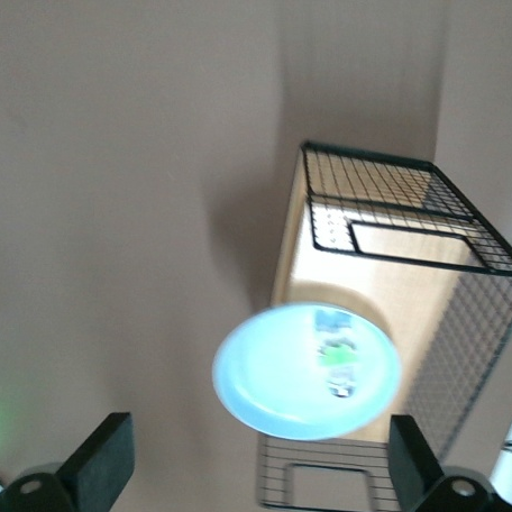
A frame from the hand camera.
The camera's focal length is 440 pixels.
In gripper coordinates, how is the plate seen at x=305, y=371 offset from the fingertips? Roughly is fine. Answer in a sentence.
You'd move 28 mm right, 66 mm down and 290 mm forward.
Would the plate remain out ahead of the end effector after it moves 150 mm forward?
Yes
